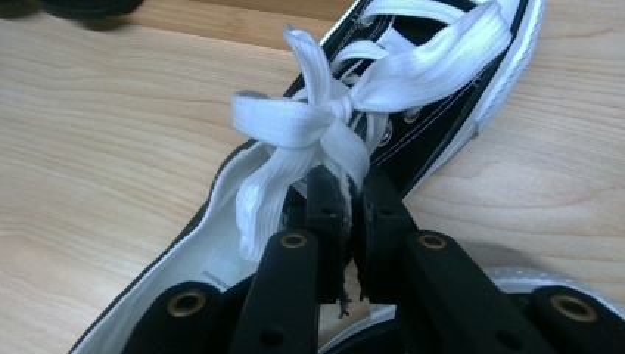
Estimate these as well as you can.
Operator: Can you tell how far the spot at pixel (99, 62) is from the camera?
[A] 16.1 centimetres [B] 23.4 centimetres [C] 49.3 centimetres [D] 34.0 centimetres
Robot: B
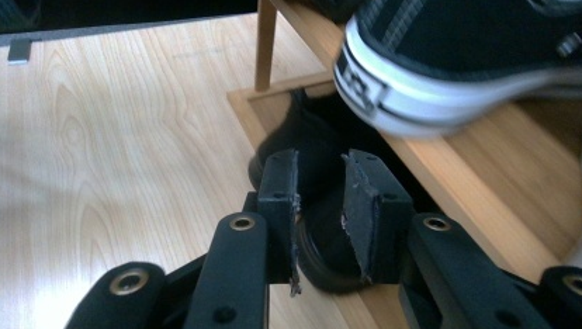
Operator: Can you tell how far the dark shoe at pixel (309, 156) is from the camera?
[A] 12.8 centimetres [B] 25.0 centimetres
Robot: B
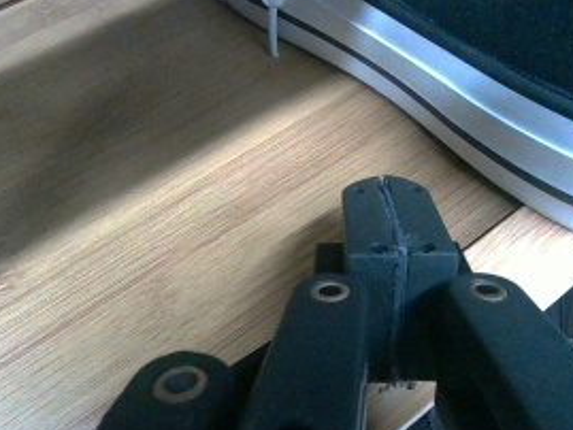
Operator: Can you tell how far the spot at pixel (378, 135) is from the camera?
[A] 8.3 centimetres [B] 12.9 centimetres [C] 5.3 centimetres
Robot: B
